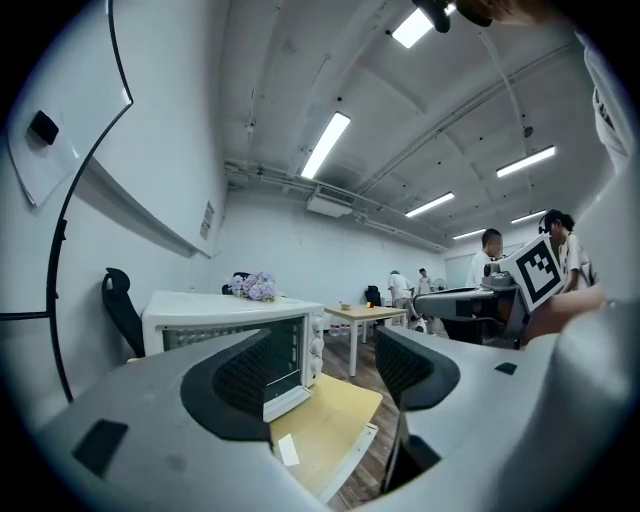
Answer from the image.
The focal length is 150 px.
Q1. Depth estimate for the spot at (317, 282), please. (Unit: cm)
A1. About 330 cm

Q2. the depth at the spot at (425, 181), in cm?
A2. About 304 cm

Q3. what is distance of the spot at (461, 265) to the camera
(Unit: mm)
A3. About 4720 mm

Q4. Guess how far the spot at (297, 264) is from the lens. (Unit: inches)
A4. About 126 in

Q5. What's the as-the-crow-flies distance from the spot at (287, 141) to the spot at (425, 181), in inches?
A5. About 127 in

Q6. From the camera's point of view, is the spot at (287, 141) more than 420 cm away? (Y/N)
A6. N

